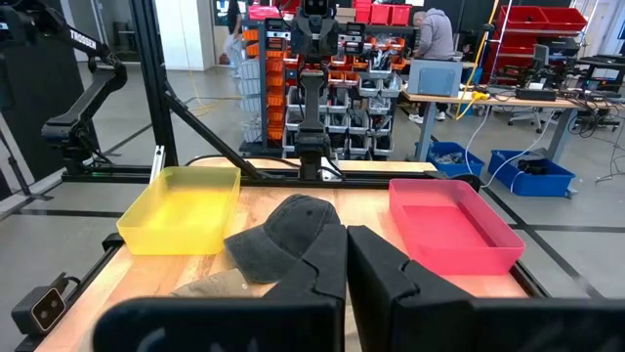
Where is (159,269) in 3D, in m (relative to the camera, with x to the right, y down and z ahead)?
(-0.271, 0.161, 0.550)

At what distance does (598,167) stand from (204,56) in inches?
214.85

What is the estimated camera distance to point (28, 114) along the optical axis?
2.414 m

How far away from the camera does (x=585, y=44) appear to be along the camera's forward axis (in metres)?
4.293

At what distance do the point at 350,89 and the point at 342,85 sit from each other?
0.076 metres

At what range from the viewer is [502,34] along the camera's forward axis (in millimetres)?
3924

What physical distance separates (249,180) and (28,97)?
264.2 cm

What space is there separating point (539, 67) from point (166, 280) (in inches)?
125.18

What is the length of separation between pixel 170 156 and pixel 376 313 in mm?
820

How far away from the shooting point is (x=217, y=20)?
5.098 m

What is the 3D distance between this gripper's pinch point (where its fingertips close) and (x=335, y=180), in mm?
734

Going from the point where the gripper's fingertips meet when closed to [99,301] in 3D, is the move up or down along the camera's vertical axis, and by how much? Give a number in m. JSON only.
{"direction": "down", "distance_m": 0.174}

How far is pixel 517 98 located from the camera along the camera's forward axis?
2.325 meters

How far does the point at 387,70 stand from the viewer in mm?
2234

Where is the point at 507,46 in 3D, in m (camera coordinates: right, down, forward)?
(2.508, -1.697, 4.048)

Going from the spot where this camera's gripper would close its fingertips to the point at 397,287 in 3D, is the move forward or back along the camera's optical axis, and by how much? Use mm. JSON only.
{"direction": "back", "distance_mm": 47}

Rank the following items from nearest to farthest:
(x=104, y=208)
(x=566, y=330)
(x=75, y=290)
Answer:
(x=566, y=330)
(x=75, y=290)
(x=104, y=208)

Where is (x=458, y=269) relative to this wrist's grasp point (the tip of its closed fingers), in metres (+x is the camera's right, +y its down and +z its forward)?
(0.245, 0.144, 0.444)

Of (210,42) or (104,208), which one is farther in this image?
(210,42)

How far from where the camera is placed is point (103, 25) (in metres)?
4.387

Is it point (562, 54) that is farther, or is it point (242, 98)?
point (562, 54)

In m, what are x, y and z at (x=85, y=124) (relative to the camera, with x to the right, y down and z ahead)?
(-0.566, -0.131, 0.773)

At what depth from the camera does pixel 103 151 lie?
299.2 centimetres

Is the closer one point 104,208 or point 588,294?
point 588,294

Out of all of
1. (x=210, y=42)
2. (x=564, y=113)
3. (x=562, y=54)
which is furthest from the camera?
(x=210, y=42)

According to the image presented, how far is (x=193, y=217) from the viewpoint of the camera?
698mm

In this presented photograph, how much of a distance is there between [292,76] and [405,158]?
1.283 meters
